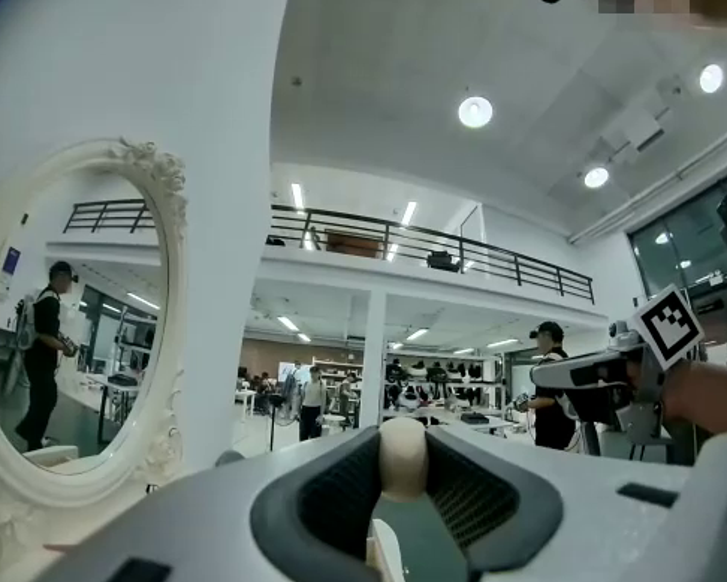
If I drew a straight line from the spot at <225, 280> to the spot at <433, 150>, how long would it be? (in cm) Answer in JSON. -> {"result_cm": 470.3}
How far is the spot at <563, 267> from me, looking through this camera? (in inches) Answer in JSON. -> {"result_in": 166.0}
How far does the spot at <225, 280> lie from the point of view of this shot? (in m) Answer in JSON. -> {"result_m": 0.860}
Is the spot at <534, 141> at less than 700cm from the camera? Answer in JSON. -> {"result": true}
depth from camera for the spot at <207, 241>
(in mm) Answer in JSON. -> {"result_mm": 683}
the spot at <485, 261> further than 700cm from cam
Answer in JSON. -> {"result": false}
